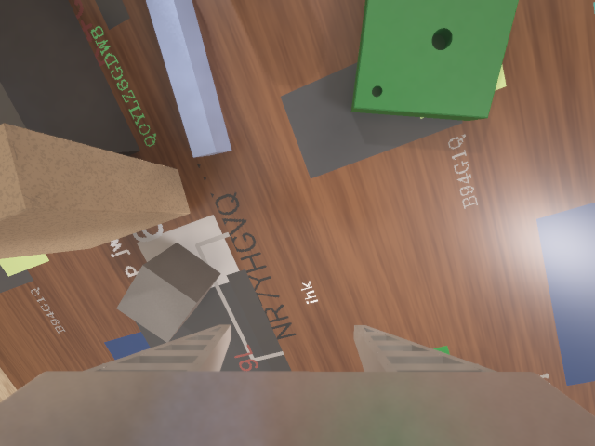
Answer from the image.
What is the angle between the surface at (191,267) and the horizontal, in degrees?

90 degrees

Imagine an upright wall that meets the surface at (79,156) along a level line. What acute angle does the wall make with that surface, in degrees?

0 degrees

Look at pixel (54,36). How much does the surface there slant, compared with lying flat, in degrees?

90 degrees

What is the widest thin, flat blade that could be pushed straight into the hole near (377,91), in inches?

0.2 inches

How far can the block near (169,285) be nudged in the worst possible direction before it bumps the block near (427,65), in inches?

5.3 inches

